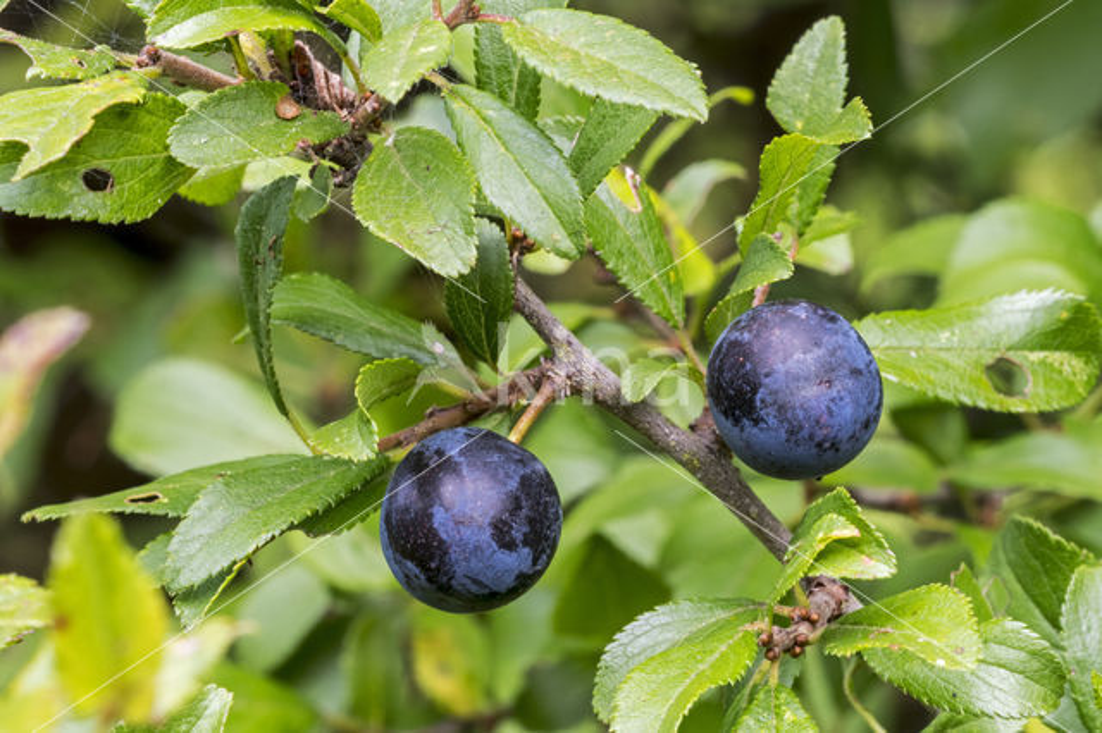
(1) Estimate the camera's range to the ripe sloe fruit seen at (469, 520).
Solution: 11.6 centimetres.
(2) How far is the surface at (398, 523) from me, looking through this camera?
Solution: 11.8 centimetres.
(3) What distance separates the ripe sloe fruit seen at (469, 520) from the green leaf seen at (157, 491)?
Solution: 2.6 centimetres.
(4) Tell me the distance from the camera to the green leaf seen at (157, 491).
Solution: 12.6 centimetres.
(5) Depth to the surface at (372, 191), please.
Solution: 11.6 centimetres.
(6) Looking at this photo, what's the depth of the surface at (935, 381)?
Solution: 13.3 centimetres.
